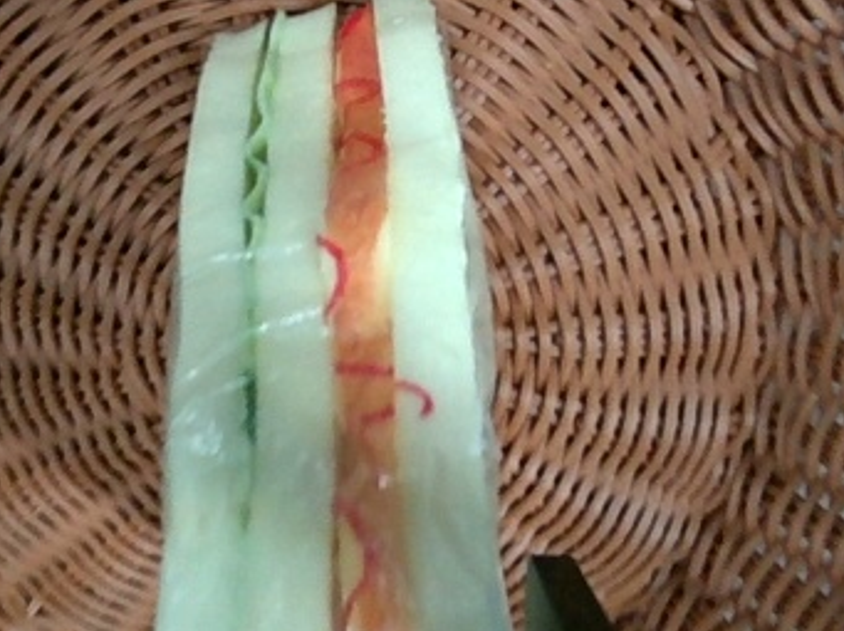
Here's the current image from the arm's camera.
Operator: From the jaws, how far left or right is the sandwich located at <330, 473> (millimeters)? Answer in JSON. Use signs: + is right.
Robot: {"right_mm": 13}
